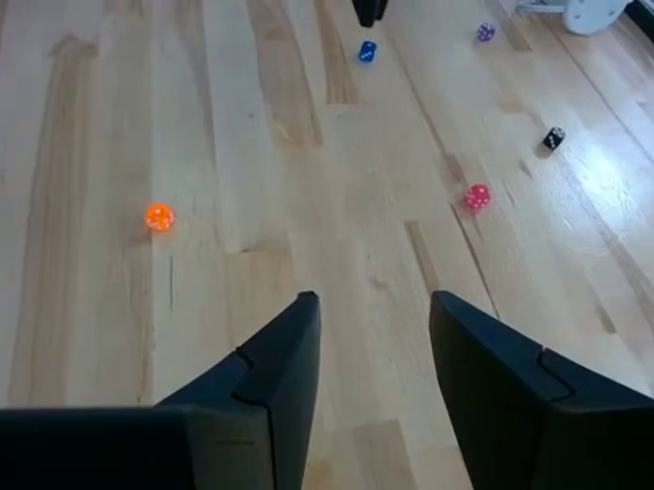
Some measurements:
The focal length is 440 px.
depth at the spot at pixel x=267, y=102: 38.2 cm.
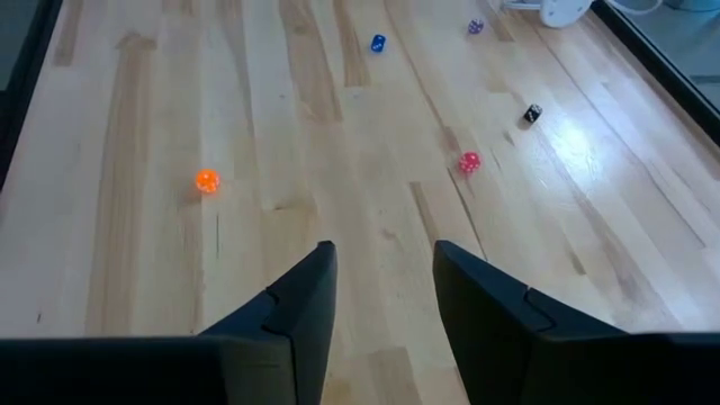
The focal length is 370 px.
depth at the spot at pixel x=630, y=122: 43.8 cm.
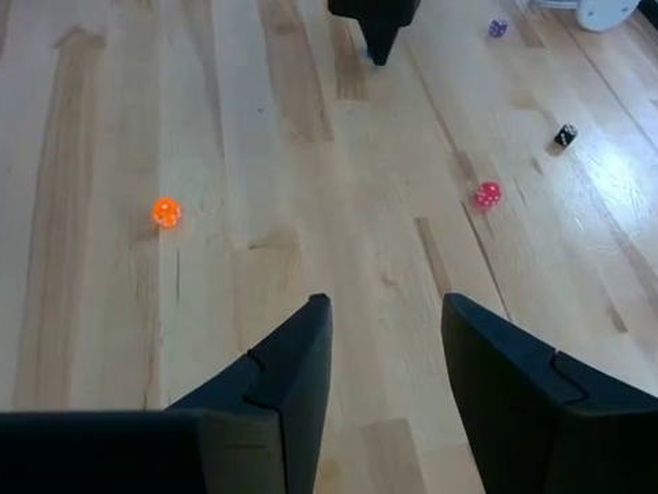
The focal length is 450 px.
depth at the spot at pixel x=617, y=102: 44.1 cm.
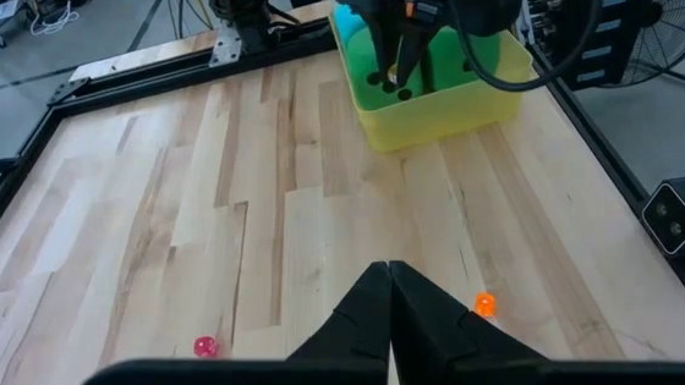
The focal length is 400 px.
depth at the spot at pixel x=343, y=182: 43.7 cm.
